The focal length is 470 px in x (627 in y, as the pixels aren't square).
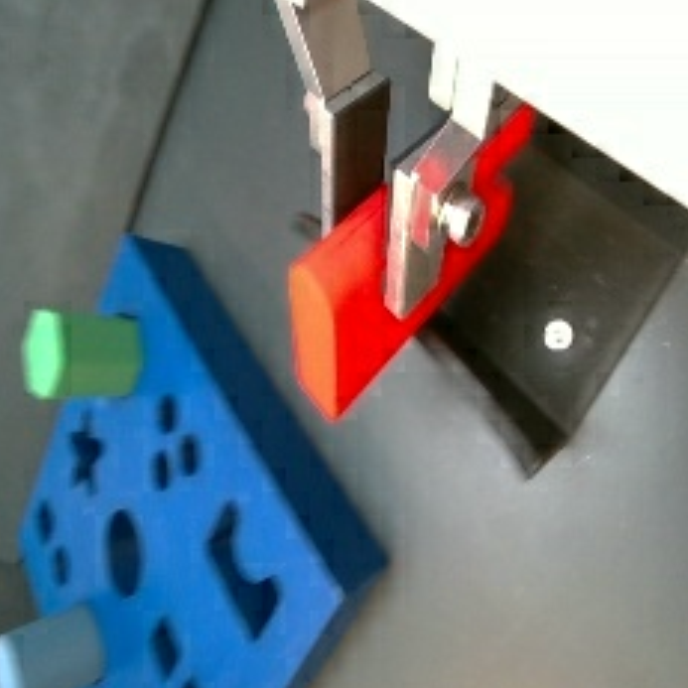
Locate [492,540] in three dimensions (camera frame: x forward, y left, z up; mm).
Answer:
(223, -72, -71)

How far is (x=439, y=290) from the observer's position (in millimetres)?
164

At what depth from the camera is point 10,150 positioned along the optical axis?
353 mm

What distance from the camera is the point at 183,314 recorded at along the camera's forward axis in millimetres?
289

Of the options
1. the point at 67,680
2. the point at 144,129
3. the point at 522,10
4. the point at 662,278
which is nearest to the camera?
the point at 522,10

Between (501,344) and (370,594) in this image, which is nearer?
(501,344)

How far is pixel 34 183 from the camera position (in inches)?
14.29

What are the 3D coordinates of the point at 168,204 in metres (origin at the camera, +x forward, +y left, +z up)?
(0.367, 0.138, 0.082)

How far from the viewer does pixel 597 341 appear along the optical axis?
0.196 metres

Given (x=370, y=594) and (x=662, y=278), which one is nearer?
(x=662, y=278)

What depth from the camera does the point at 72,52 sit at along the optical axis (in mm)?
338

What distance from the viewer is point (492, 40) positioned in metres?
0.075

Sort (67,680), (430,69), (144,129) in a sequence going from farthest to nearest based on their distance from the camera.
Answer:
(144,129) > (67,680) > (430,69)

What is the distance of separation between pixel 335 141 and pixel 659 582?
0.183 m

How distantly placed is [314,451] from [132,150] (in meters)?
0.236

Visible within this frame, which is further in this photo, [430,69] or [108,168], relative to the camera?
[108,168]

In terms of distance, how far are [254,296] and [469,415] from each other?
15.5 centimetres

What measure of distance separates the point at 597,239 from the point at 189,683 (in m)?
0.283

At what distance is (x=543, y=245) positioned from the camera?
0.209m

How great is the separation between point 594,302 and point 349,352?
11.9 centimetres

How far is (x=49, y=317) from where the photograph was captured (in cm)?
26.2

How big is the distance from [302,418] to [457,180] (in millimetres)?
196

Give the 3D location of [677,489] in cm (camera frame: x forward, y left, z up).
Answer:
(18.4, -13.4, -4.4)
